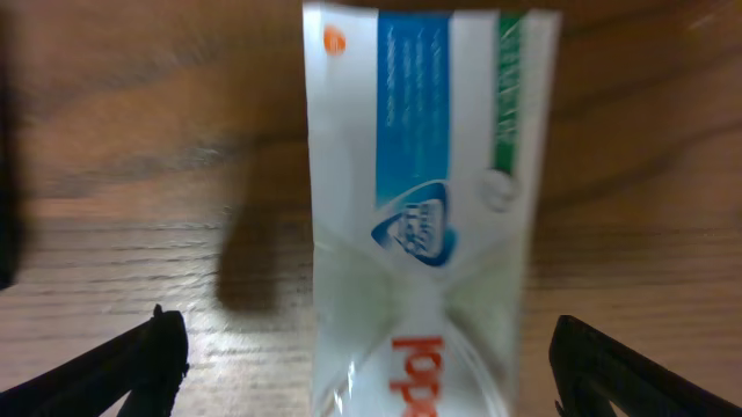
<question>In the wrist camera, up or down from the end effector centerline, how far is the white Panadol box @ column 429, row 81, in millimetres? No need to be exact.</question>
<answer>up: 60 mm</answer>
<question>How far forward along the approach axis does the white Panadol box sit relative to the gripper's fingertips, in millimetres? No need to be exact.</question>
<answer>33 mm</answer>
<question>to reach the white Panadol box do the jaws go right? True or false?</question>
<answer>true</answer>
